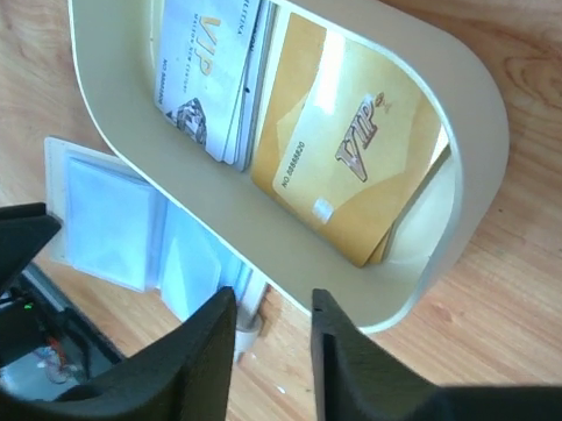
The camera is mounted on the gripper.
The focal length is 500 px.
Operator: need distance the spot at (137,30) to the spot at (164,92)
Answer in cm. Reply in plain English.
Robot: Roughly 3.1cm.
Operator: How far into the scene is the spot at (82,320), counting from the camera (cm)? Reply in plain English.
Robot: About 54.1cm from the camera.
Operator: Please tell me the depth of the spot at (137,30) as seen from the camera. Answer in cm. Reply in plain English.
Robot: Looks like 24.6cm.
Operator: Need depth of the spot at (357,268) from the camera. Answer in cm. Reply in plain English.
Robot: Its depth is about 20.2cm.
Operator: Kindly provide the distance between the spot at (37,337) and the spot at (294,354). Answer in cm. Reply in plain English.
Robot: Around 41.8cm.
Operator: camera to the spot at (164,92) distance pls
Answer in cm. Reply in plain English.
Robot: Close to 25.2cm.
